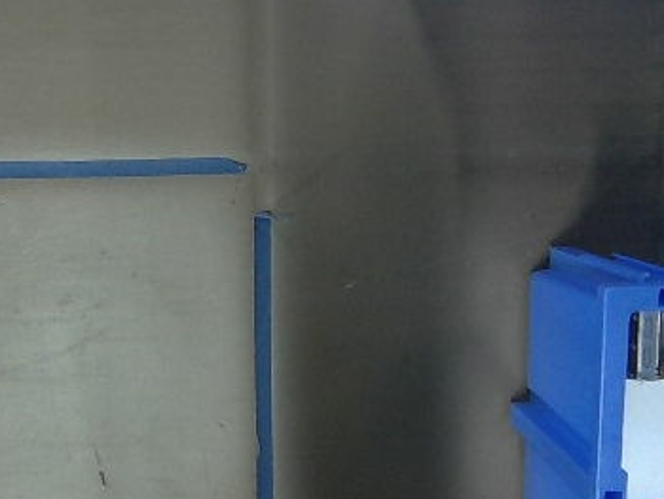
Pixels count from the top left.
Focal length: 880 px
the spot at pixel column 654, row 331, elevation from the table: 2.5 inches
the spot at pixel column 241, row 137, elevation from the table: 0.0 inches
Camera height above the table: 20.6 inches
